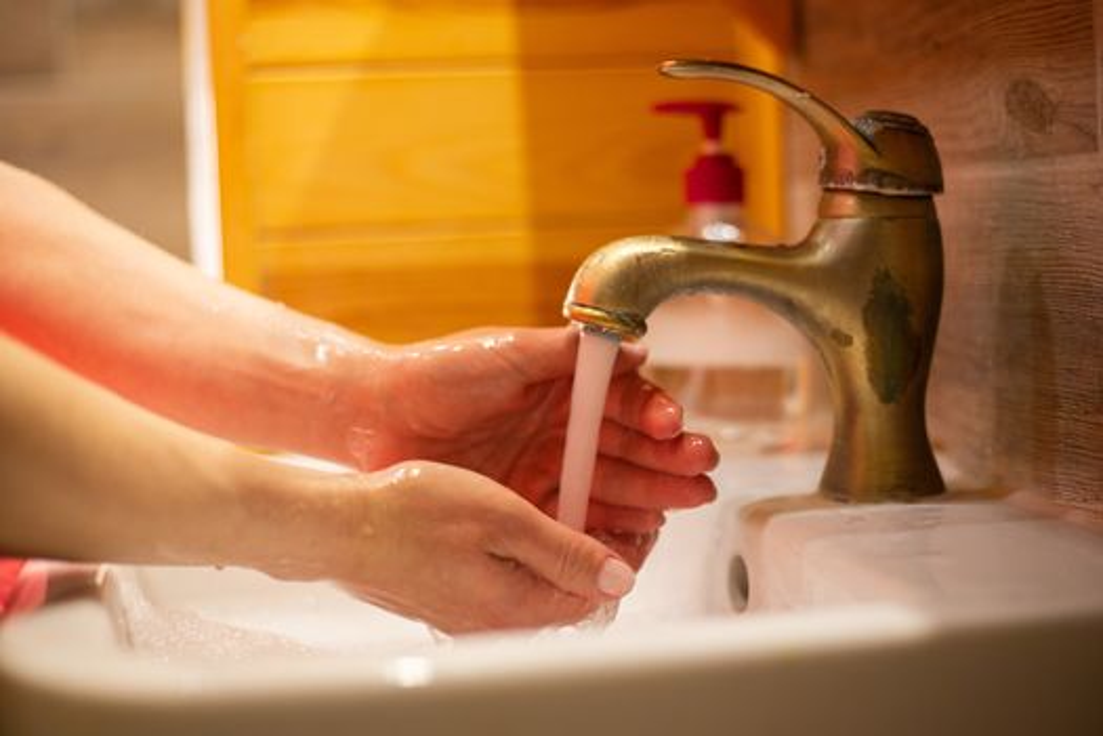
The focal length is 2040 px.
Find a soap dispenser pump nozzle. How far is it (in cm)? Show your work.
Pixel: (711, 156)
Edges: (694, 99), (723, 202)
Size in pixels = sqrt((723 - 694)^2 + (202 - 99)^2) = 107 px
True size ≈ 5.1 cm
Distance from the camera = focal length * true size / size in pixels = 2040 * 5.1 / 107 = 97.2 cm
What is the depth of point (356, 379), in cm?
82.9
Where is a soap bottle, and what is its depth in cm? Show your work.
Pixel: (727, 331)
Edges: (690, 104), (753, 453)
Size in pixels = sqrt((753 - 690)^2 + (453 - 104)^2) = 355 px
True size ≈ 17.0 cm
Distance from the camera = focal length * true size / size in pixels = 2040 * 17.0 / 355 = 97.7 cm
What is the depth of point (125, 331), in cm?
82.3
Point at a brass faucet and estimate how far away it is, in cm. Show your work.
Pixel: (820, 284)
Edges: (669, 62), (942, 491)
Size in pixels = sqrt((942 - 669)^2 + (491 - 62)^2) = 508 px
True size ≈ 19.3 cm
Distance from the camera = focal length * true size / size in pixels = 2040 * 19.3 / 508 = 77.5 cm
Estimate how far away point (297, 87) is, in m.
1.063
